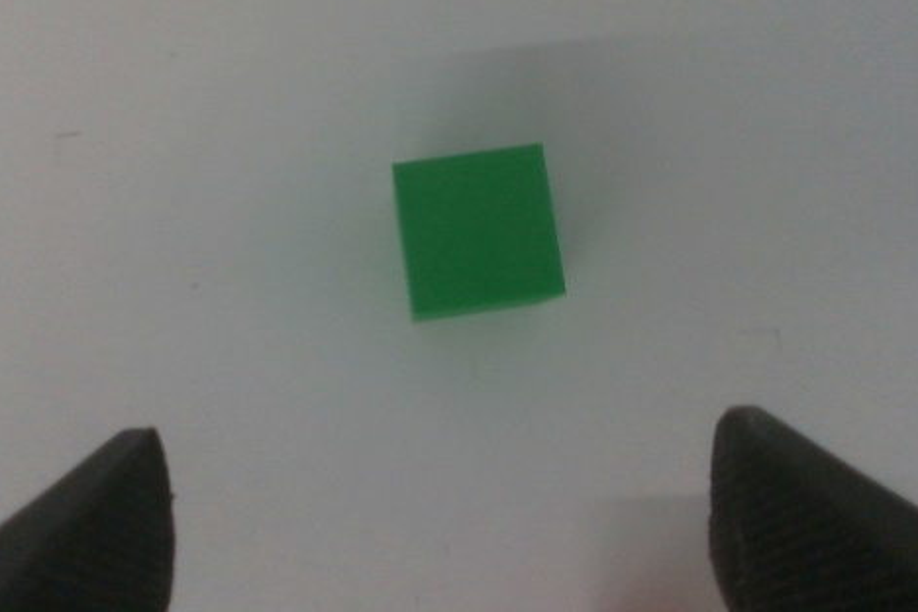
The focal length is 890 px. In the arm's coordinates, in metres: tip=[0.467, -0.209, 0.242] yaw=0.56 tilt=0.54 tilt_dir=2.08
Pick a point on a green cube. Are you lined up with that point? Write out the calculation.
Green cube: at (471, 197)
Where the gripper would land: (428, 431)
Error right in the picture ≈ 0.016 m
Error up in the picture ≈ 0.073 m
Picture right, in the arm's axes = (cos(yaw), sin(yaw)) = (cos(0.56), sin(0.56)) = (0.847, 0.531)
Picture up, in the arm's axes = (-sin(yaw), cos(yaw)) = (-0.531, 0.847)
Move = error right · picture right + error up · picture up = 0.016 · (0.847, 0.531) + 0.073 · (-0.531, 0.847) = (-0.025, 0.070) m
New position = tip + move = (0.467, -0.209) + (-0.025, 0.070) = (0.442, -0.139) m
Distance to move = √((-0.025)² + 0.070²) = 0.074 m
Lined up (within 0.02 m)? 0.074 ≥ 0.02, so no
